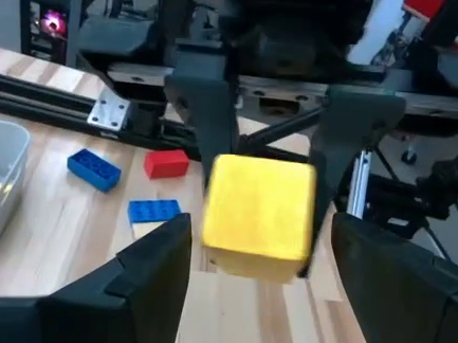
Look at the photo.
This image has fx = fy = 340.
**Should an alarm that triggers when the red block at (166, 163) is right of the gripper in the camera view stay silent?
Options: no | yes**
yes

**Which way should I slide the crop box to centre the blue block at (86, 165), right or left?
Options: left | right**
left

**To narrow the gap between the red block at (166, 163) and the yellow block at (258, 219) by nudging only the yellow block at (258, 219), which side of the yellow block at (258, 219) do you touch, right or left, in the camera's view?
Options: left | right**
right

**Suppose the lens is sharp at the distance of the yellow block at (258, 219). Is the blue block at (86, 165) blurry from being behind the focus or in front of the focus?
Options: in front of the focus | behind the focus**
behind the focus

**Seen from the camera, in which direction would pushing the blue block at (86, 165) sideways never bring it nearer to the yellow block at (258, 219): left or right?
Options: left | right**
left

